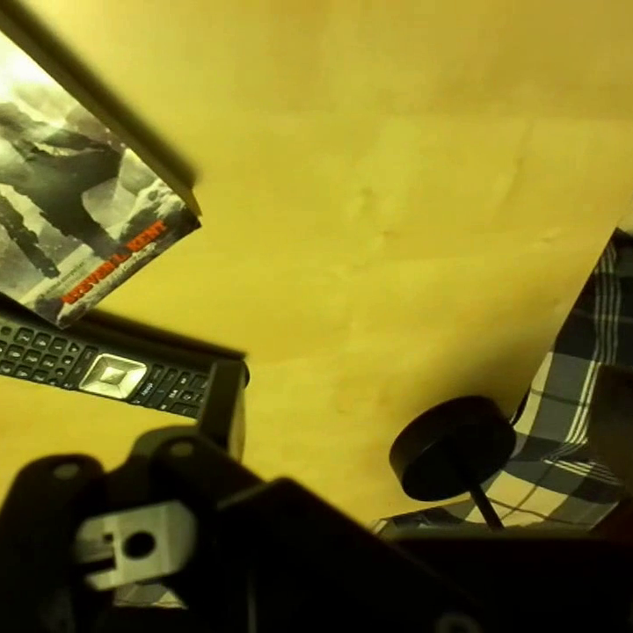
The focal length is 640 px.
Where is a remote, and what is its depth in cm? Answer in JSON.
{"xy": [98, 359], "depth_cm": 39.6}
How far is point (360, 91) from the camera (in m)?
0.360
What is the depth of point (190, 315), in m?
0.428
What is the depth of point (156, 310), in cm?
41.8
